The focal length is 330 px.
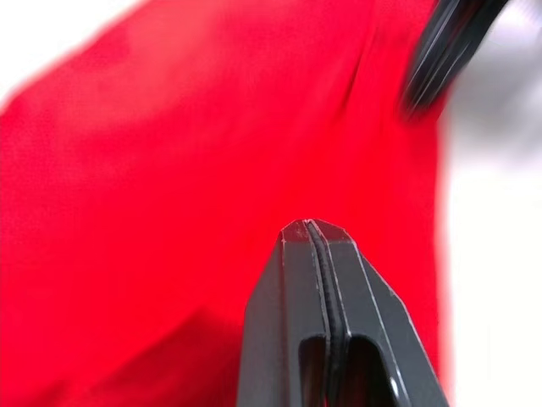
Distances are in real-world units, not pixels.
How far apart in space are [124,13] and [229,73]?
99 mm

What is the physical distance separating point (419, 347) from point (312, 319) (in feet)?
0.061

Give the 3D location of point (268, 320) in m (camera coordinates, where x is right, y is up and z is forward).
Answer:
(-0.001, -0.021, 0.061)

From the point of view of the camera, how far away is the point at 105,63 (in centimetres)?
18.8

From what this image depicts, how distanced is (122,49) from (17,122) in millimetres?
70

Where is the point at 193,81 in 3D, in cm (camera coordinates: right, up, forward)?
(-4.3, 6.7, 18.3)

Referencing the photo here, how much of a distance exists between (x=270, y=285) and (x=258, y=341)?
0.013 metres

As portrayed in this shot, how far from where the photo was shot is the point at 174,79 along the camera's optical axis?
18.3 centimetres

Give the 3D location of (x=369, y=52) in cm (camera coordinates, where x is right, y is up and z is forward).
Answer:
(5.5, 8.3, 18.4)

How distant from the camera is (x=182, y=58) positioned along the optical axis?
19.1 centimetres

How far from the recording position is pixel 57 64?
0.196 metres

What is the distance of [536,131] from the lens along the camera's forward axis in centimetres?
15.2

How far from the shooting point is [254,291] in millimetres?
69

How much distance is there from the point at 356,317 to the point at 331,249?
1.7 cm

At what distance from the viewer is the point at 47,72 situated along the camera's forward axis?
0.190 m

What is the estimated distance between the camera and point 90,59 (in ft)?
0.624

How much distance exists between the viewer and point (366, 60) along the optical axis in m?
0.183
